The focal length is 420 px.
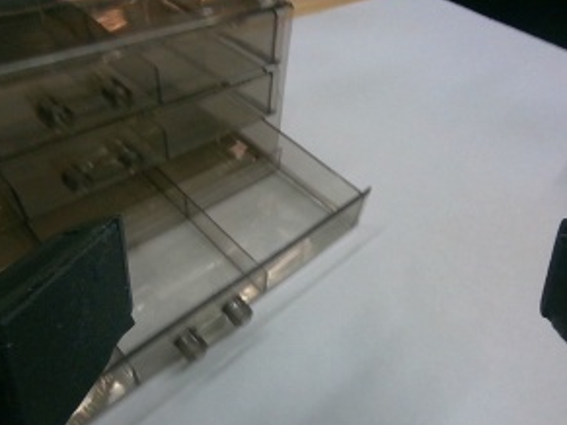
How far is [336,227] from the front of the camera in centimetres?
23.0

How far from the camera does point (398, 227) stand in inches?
10.34

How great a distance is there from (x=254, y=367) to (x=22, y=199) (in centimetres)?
12.2

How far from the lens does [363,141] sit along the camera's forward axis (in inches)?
12.73

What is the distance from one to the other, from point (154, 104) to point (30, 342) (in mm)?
157

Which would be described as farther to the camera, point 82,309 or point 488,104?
point 488,104

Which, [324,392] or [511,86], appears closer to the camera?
[324,392]

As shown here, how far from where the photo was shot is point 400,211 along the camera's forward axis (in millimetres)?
272

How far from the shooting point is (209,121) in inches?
9.06

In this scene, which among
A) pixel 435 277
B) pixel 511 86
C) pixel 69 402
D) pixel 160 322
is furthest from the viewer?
pixel 511 86

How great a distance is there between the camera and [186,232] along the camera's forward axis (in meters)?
0.24

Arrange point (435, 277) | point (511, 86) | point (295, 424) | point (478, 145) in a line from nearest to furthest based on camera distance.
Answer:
point (295, 424), point (435, 277), point (478, 145), point (511, 86)

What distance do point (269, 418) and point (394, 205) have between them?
15.7cm

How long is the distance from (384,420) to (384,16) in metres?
0.47

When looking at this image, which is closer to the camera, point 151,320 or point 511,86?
point 151,320

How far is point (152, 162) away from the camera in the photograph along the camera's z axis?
21.8cm

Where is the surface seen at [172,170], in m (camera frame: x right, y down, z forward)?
(-0.071, -0.027, 0.272)

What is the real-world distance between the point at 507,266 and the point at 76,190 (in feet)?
0.78

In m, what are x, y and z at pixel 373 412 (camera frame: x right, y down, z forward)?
(0.039, 0.087, 0.180)

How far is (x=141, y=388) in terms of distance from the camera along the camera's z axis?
0.18m

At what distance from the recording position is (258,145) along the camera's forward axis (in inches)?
11.25

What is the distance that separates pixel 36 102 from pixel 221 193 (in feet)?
0.40

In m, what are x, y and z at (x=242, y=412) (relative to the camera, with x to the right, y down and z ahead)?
(-0.017, 0.083, 0.175)
